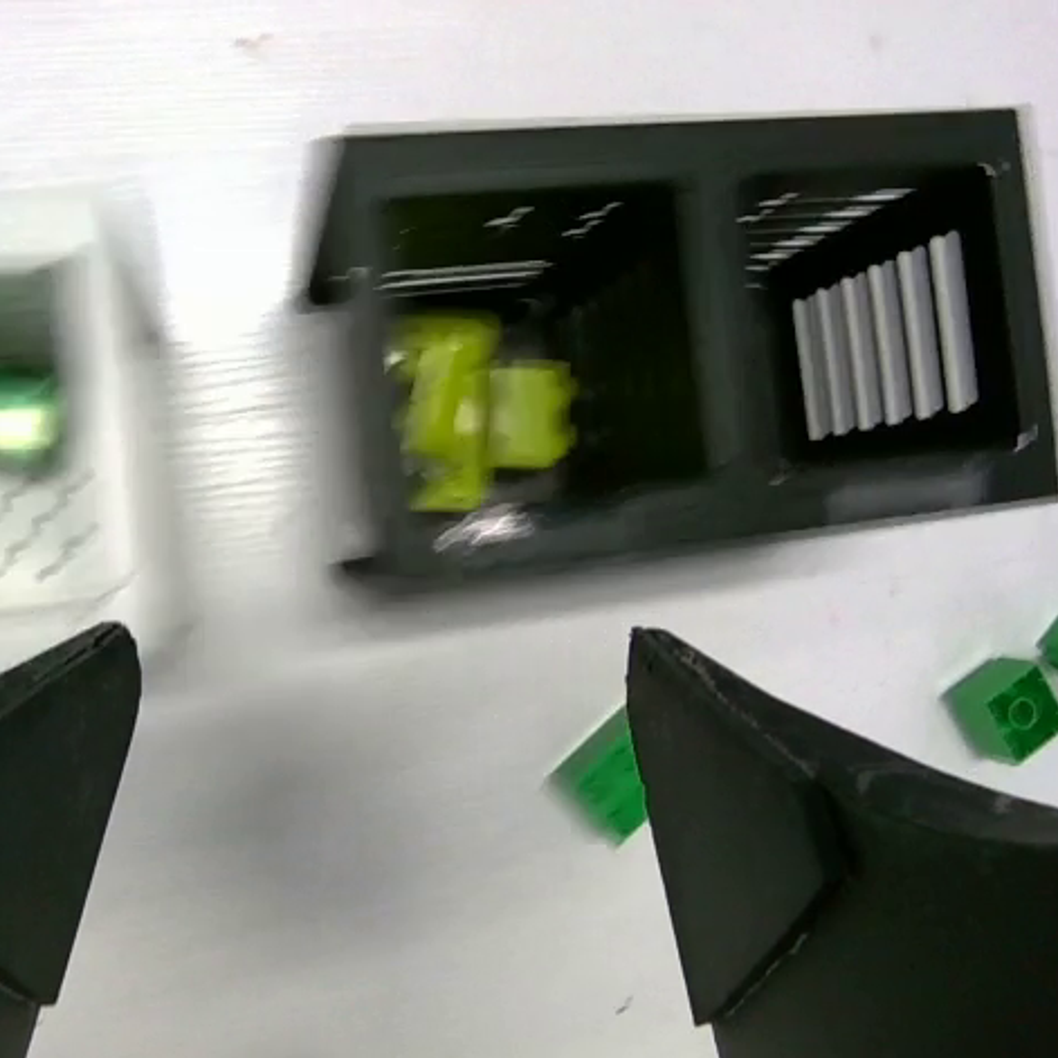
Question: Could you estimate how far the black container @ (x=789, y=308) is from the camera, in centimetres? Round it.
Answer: approximately 32 centimetres

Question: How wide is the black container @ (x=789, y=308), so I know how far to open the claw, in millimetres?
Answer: approximately 102 millimetres

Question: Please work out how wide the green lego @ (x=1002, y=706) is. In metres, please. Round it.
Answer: approximately 0.04 metres

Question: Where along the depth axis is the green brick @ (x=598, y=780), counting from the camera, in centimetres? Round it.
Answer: approximately 32 centimetres

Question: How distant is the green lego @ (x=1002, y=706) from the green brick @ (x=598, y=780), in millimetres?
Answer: approximately 179 millimetres

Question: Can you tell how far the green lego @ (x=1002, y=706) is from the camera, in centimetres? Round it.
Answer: approximately 36 centimetres

